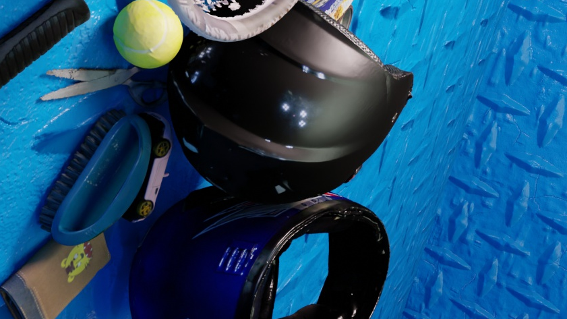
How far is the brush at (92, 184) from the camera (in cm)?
60.6
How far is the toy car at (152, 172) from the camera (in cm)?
67.0
